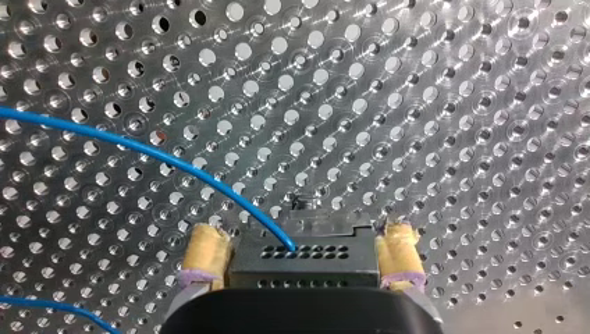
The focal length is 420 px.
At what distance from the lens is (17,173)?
252 mm

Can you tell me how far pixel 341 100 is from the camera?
234 mm

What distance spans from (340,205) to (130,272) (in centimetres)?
14.5

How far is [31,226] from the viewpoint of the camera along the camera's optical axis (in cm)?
26.4

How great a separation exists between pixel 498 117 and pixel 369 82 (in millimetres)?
79

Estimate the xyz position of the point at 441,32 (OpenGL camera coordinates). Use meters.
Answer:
(0.076, 0.077, -0.222)

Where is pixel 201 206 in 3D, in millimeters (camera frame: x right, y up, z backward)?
(-59, -17, -258)

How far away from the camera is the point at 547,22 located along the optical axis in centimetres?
22.2

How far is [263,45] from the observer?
222 millimetres

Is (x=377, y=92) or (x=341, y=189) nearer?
(x=377, y=92)

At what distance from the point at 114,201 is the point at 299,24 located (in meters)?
0.15

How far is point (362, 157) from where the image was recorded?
24.7 cm

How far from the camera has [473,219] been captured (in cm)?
26.6

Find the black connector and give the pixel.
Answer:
(306, 266)

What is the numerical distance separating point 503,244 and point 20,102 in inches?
11.92

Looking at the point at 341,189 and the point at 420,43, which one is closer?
the point at 420,43

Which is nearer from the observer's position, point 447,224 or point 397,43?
point 397,43

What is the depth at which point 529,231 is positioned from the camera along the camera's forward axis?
271 mm

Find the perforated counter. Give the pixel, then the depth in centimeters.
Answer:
(433, 105), 23.6 centimeters
